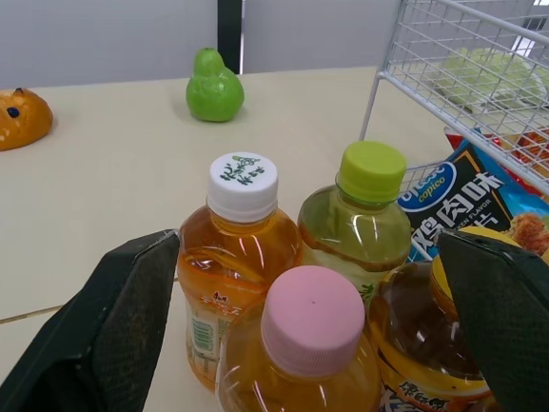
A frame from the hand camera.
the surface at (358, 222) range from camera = 181 mm.
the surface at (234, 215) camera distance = 154 mm.
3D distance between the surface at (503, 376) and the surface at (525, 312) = 16 mm.
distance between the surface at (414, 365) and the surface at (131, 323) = 116 mm.
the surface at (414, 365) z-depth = 142 mm.
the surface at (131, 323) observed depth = 68 mm.
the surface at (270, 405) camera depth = 118 mm.
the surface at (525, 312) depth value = 67 mm.
